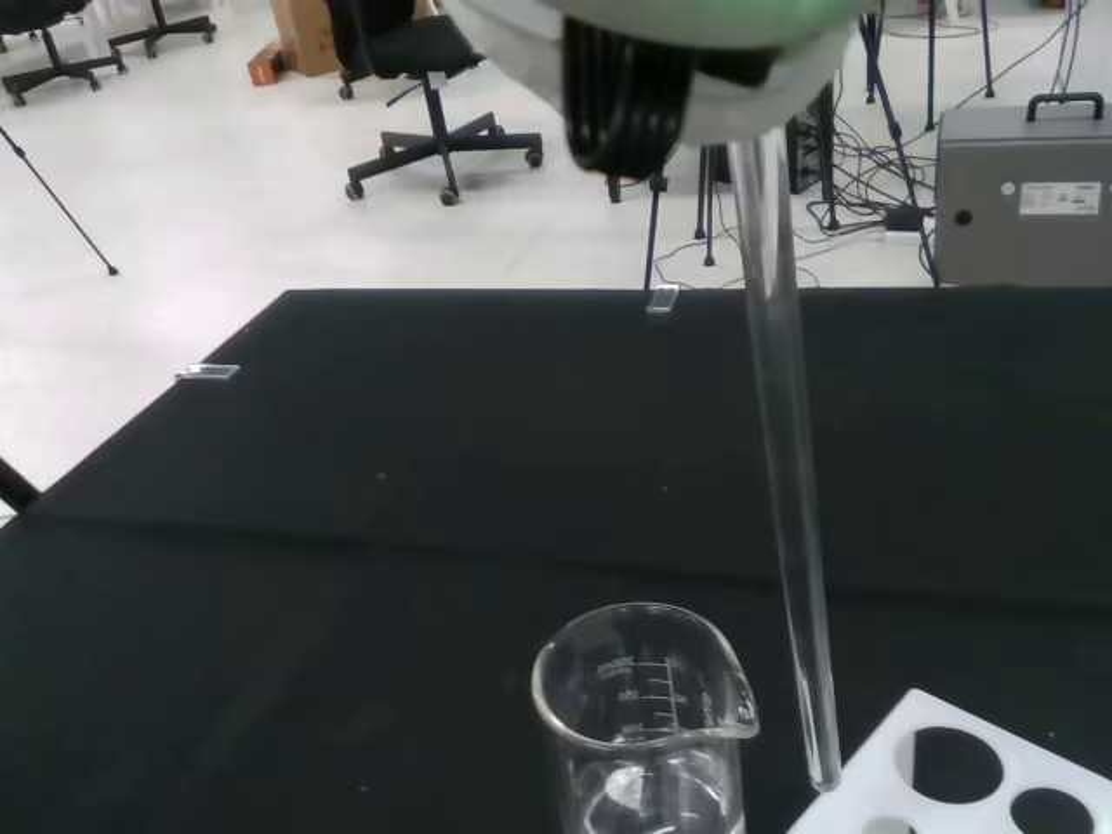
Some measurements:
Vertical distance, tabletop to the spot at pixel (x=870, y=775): 9 cm
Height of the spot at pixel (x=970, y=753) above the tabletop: 8 cm
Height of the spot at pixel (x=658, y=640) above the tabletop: 8 cm
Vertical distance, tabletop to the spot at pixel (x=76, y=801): 0 cm
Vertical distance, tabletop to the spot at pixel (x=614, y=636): 9 cm
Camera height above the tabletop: 35 cm
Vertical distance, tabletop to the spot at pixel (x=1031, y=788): 8 cm
